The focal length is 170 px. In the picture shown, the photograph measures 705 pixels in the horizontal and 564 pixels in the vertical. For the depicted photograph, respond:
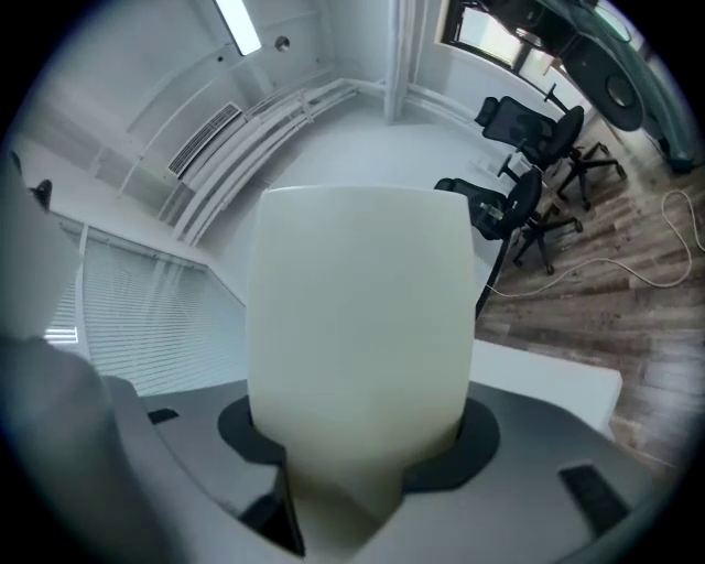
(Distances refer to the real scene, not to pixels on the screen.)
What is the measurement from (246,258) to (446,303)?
1.887m

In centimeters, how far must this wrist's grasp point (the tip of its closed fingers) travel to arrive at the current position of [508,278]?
191.9

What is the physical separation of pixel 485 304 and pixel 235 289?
2.343 metres

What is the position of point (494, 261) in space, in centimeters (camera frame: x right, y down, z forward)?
(146.7, -23.6, 143.9)

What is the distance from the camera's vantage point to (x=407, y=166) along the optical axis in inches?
63.36

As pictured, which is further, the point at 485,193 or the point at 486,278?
the point at 486,278

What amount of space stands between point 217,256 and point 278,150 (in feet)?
5.306

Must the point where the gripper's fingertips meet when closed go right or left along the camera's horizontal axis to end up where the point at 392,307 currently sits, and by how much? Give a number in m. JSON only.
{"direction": "right", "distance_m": 0.019}

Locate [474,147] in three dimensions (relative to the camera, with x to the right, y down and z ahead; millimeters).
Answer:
(1695, -1946, 1642)

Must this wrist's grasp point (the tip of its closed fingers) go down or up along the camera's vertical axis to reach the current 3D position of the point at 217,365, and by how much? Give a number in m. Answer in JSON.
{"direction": "down", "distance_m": 0.296}

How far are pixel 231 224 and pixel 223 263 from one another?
487 mm

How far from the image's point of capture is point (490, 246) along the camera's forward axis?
1.466 metres

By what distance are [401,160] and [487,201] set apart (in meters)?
1.054

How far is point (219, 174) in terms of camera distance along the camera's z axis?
1.165m

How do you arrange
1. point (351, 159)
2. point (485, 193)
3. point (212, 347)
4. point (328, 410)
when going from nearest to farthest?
point (328, 410) < point (212, 347) < point (485, 193) < point (351, 159)

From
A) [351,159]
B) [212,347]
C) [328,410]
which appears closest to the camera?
[328,410]

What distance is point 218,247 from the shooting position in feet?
5.178

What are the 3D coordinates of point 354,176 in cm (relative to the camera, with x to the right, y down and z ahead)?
(-0.7, -116.3, 161.5)

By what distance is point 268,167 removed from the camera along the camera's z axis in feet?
5.705

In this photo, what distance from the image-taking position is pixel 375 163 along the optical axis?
163.5cm

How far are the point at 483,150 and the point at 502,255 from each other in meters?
1.623

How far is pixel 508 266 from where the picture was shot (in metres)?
1.353

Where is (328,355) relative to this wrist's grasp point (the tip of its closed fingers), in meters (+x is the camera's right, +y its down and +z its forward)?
(-0.002, -0.029, -0.054)

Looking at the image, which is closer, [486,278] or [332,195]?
[332,195]

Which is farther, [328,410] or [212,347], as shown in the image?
[212,347]

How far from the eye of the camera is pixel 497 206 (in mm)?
1135

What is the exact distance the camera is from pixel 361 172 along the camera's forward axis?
1620mm
